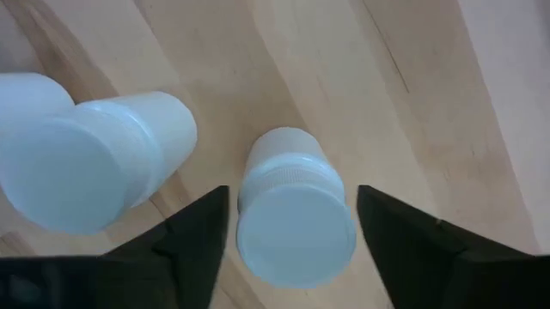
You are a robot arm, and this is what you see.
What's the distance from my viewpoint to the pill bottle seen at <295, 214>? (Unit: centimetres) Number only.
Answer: 7.8
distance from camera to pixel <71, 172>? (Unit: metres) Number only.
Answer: 0.076
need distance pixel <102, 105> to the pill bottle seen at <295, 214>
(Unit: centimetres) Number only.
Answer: 7.0
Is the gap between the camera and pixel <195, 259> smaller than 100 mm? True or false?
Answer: true
